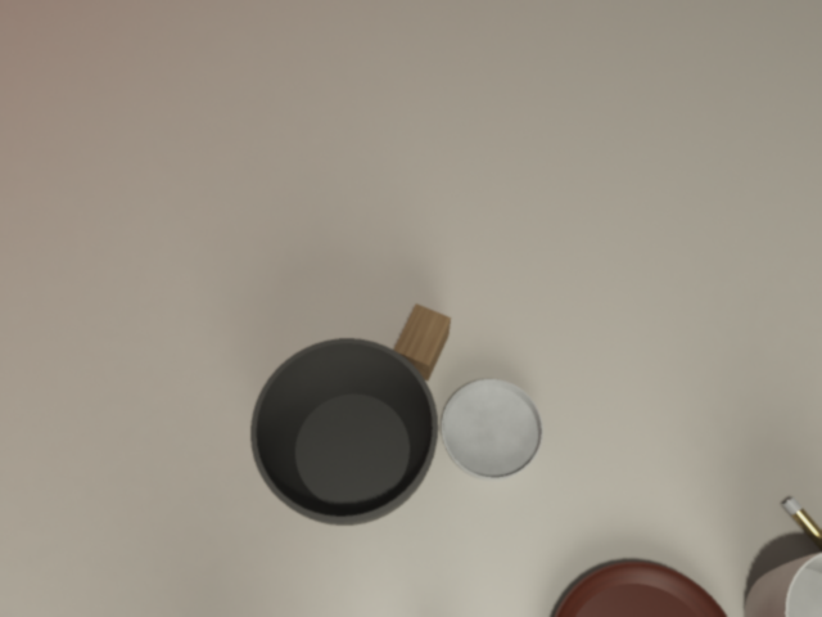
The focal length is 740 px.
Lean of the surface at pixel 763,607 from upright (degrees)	4
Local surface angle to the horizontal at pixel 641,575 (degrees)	37
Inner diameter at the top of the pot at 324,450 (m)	0.123
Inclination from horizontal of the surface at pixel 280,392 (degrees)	84
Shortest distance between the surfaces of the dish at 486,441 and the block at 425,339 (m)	0.026
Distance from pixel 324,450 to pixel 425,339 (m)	0.119
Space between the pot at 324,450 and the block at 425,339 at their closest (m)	0.014
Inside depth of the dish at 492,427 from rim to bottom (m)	0.013
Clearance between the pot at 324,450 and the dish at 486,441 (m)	0.015
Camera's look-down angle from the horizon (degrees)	67
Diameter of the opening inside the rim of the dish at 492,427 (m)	0.077
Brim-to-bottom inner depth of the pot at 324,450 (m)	0.075
